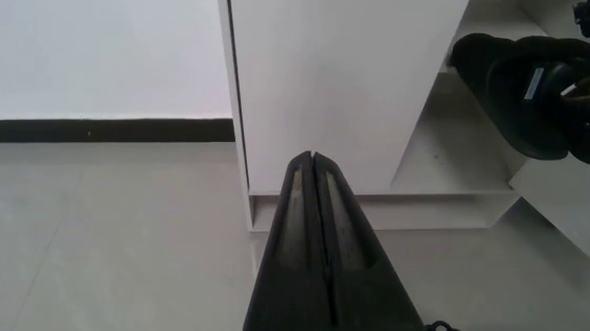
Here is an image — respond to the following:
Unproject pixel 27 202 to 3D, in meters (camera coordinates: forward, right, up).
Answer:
(0.577, -0.472, -0.064)

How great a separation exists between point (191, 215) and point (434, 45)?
44.9cm

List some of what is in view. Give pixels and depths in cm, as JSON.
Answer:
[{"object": "slippers", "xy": [537, 86], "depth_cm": 32.3}]

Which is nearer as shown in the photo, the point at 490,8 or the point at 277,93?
the point at 277,93

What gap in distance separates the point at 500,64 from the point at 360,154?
175 millimetres

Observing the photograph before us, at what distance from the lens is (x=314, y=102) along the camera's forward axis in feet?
1.215

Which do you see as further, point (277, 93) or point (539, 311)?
point (539, 311)

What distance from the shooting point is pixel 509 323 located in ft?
1.751

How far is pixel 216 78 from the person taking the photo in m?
0.583

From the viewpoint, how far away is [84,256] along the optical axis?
530mm

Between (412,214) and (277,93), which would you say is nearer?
(277,93)

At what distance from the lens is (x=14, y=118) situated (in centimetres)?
61.0

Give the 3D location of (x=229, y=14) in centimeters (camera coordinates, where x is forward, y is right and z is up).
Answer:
(29.2, -5.6, 12.9)

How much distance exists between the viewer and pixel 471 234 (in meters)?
0.619

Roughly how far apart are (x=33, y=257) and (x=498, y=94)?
0.678m

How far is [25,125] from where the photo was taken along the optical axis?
0.615m

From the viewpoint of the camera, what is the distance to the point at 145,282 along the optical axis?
0.512 meters

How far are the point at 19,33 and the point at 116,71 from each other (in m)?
0.140
